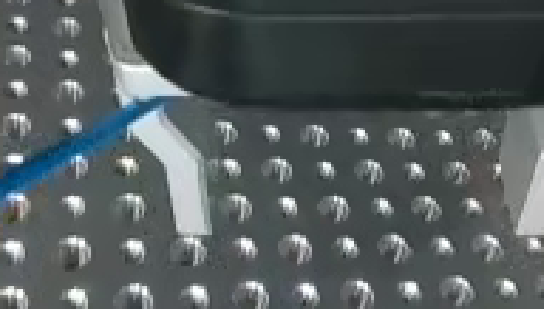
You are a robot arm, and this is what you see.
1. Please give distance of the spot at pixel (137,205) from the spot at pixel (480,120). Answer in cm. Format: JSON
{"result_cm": 11.8}
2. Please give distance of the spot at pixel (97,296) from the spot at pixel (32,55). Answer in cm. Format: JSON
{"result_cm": 8.6}
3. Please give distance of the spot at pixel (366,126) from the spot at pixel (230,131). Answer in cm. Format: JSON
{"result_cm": 4.4}
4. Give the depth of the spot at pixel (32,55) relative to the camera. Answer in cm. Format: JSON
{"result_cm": 25.5}
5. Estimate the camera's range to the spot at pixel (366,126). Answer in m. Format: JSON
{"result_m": 0.265}
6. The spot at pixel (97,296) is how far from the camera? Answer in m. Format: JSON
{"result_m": 0.203}
